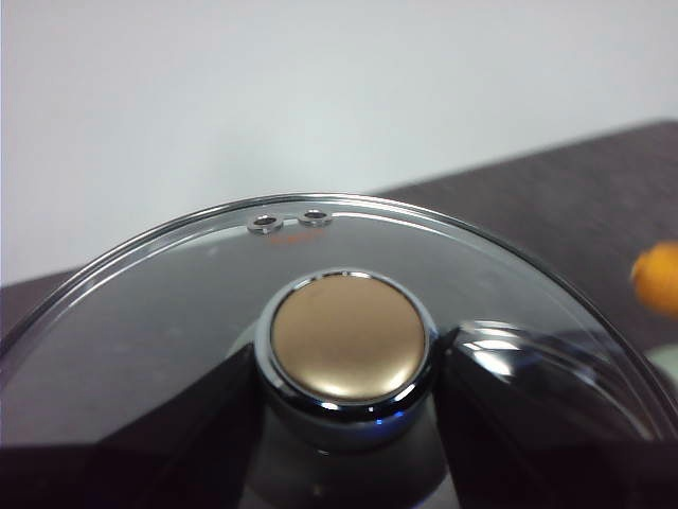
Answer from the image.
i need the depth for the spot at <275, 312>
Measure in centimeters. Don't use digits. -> Eleven centimetres.
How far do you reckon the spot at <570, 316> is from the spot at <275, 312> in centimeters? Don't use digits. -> Eleven centimetres.
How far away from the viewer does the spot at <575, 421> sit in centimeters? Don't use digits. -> Fifteen centimetres.
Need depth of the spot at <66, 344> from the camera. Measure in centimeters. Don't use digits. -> Seventeen centimetres.
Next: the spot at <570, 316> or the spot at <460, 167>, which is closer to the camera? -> The spot at <570, 316>.
